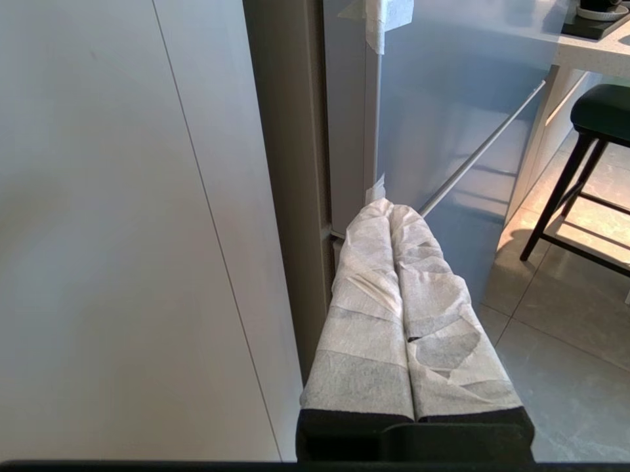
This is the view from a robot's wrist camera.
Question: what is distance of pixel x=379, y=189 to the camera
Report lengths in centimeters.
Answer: 34.9 cm

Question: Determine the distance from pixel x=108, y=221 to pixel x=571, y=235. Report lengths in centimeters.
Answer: 162.0 cm

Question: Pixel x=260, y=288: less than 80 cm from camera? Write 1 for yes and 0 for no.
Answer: 1

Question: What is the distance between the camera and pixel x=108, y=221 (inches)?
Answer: 10.6 in

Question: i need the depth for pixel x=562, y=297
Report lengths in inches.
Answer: 51.1 in

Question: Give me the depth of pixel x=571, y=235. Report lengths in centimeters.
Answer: 149.4 cm

